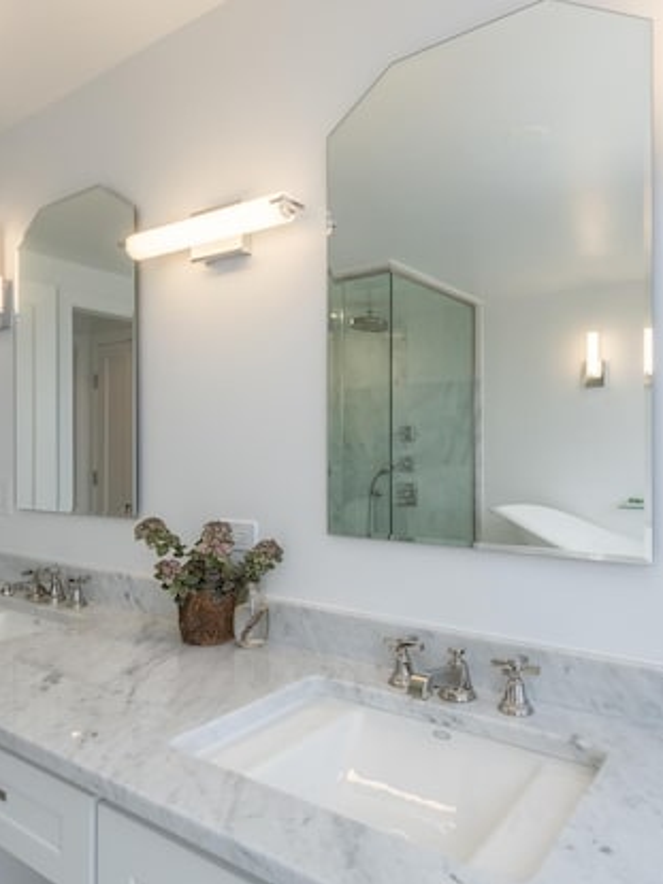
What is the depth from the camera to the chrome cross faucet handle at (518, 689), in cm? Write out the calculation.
Edges: (518, 655), (518, 717)
True span parallel to the image plane ≈ 10.1 cm
Span in the image = 717 - 655 = 62 px
Focal length ≈ 670 px
Distance = focal length · true span / span in the image = 670 · 10.1 / 62 = 109.1 cm
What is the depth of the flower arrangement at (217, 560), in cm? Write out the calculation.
Edges: (134, 538), (281, 546)
True span parallel to the image plane ≈ 31.6 cm
Span in the image = √((281 - 134)² + (546 - 538)²) = 147 px
Distance = focal length · true span / span in the image = 670 · 31.6 / 147 = 144.0 cm
